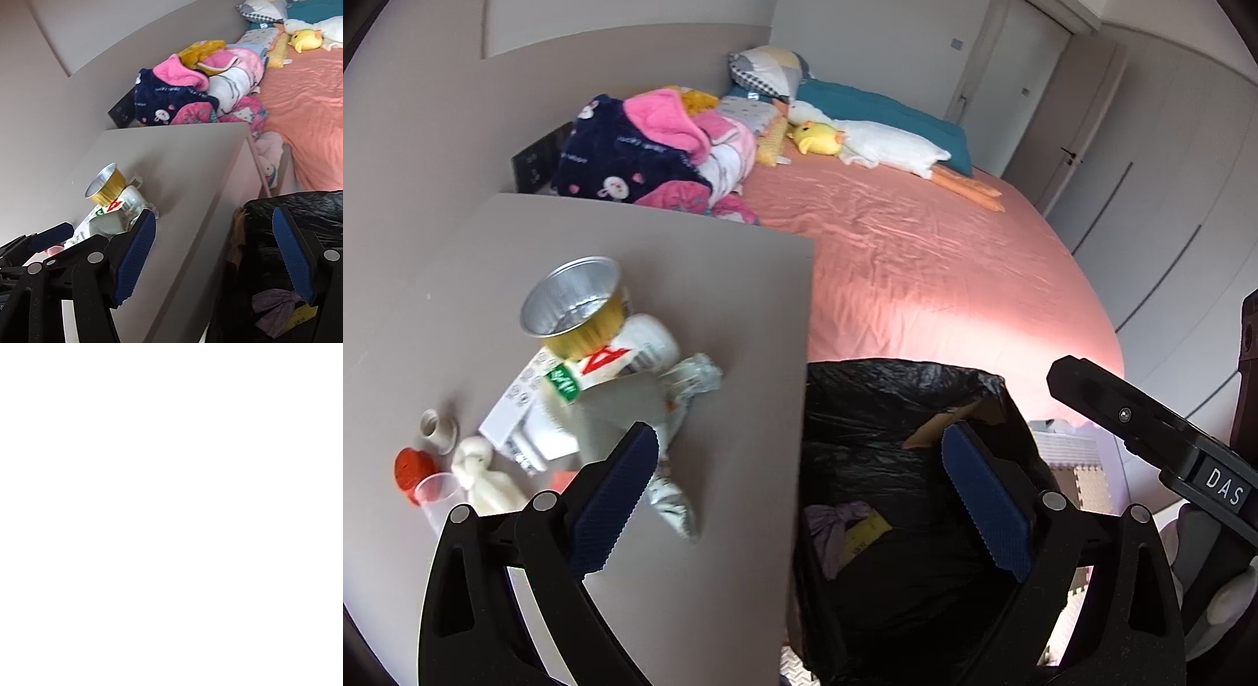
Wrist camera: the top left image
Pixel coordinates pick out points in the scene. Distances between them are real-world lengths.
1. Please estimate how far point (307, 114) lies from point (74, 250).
85.2 cm.
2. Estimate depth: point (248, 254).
41.9 cm.
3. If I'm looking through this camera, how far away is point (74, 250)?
13.8 cm.
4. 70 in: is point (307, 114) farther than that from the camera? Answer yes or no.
No.
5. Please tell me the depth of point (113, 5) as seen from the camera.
65.1 cm.
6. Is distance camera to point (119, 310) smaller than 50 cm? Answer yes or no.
Yes.
